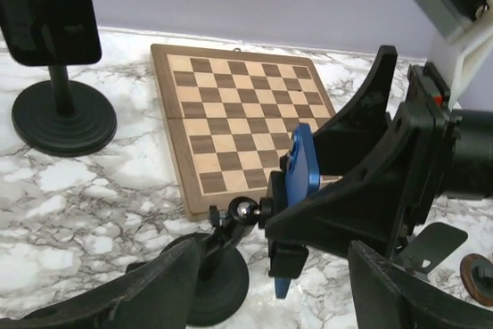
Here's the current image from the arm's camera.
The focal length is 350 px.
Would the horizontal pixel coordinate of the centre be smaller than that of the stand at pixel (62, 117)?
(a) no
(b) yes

a

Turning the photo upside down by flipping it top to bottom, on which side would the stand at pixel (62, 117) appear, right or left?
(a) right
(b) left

b

